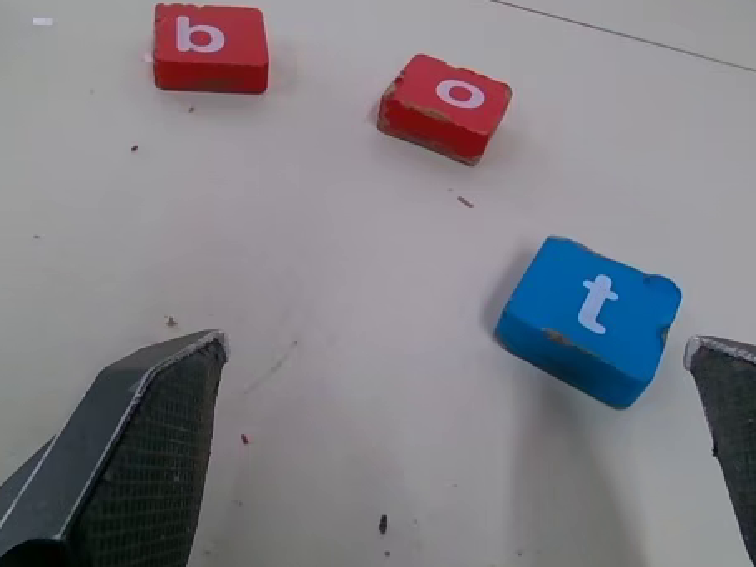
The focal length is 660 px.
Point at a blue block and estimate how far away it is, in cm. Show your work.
Location: (589, 318)
Edges: (516, 289), (661, 351)
Apparent size = √((661 - 516)² + (351 - 289)²) = 158 px
Physical size ≈ 3.0 cm
Depth = focal length · physical size / apparent size = 660 · 3.0 / 158 = 12.5 cm
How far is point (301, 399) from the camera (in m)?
0.12
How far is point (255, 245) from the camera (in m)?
0.14
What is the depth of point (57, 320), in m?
0.12
